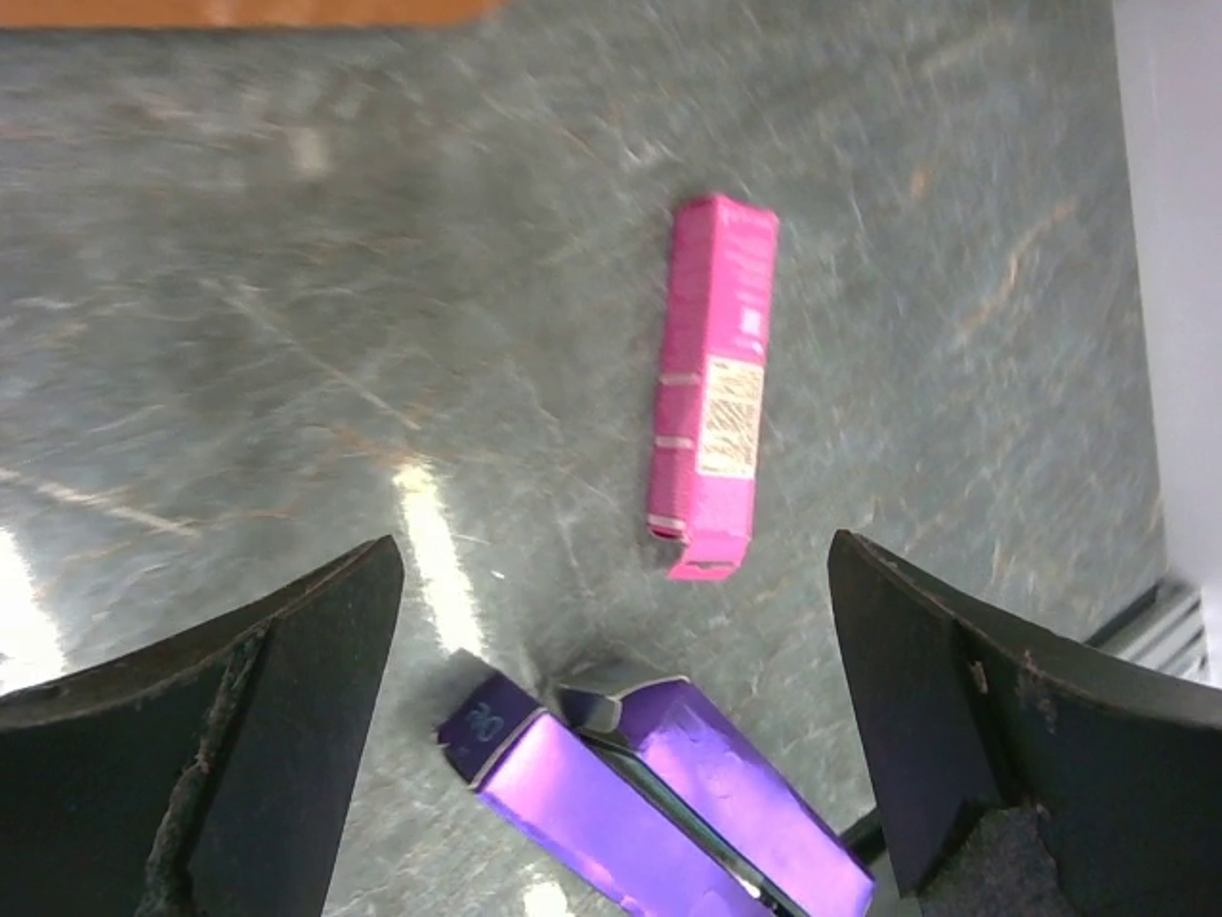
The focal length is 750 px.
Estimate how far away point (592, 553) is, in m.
0.353
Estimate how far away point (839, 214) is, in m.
0.428
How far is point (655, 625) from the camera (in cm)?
37.3
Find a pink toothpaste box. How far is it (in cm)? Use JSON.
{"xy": [715, 348], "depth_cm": 34.4}
